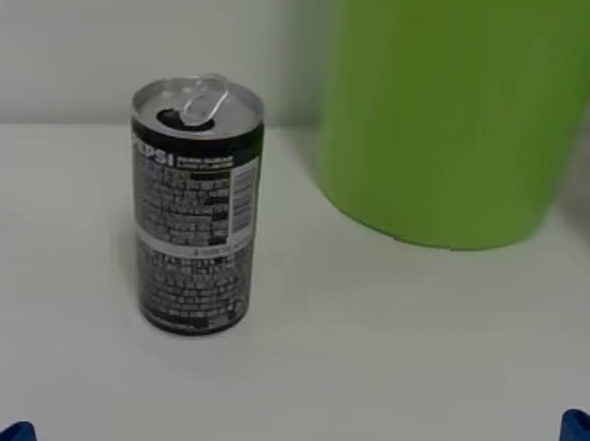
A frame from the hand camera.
Need the can's length. Use centimeters.

11.1 cm

To grasp the can, what opening width is needed, in centimeters?

4.9 cm

